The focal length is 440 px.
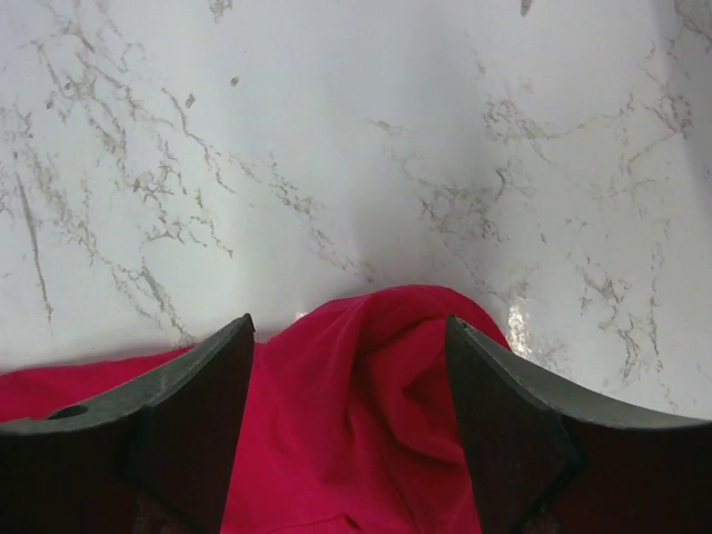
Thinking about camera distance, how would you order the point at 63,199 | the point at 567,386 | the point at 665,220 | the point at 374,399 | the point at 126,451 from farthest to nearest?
the point at 63,199
the point at 665,220
the point at 374,399
the point at 567,386
the point at 126,451

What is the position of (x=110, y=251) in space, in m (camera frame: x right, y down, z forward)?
(-0.139, -0.009, 0.247)

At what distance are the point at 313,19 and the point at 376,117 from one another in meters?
0.058

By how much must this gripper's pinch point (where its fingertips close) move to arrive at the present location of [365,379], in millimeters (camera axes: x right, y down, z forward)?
(6, 21, 12)

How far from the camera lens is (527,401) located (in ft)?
0.262

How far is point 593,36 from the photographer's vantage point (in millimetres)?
183

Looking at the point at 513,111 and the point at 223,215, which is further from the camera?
the point at 223,215

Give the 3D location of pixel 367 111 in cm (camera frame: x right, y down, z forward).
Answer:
(0.7, -7.5, 20.8)

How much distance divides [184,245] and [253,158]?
0.061 meters

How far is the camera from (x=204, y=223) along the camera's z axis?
0.760 ft

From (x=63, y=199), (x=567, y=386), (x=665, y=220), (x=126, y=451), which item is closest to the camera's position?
(x=126, y=451)

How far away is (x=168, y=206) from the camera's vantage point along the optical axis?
0.236m

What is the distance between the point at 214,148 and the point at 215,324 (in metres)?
0.093

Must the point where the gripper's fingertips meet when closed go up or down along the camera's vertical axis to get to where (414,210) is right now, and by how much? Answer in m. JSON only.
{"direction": "up", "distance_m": 0.048}

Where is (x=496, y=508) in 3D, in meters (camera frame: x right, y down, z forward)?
(0.032, 0.054, 0.097)

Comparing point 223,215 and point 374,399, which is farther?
point 223,215

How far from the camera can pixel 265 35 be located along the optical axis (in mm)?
217

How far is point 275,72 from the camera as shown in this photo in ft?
0.712

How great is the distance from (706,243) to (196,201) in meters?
0.238

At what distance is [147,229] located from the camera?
24.0cm

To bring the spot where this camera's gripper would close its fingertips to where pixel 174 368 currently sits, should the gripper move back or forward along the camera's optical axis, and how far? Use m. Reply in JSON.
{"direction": "back", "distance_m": 0.049}

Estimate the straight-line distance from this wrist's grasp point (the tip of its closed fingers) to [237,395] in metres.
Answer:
0.042

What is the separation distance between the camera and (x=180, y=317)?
0.784ft

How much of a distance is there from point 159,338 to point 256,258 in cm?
7.6

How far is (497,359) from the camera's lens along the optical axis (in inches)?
4.08

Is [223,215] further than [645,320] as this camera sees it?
Yes

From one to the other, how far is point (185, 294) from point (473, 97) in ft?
0.582
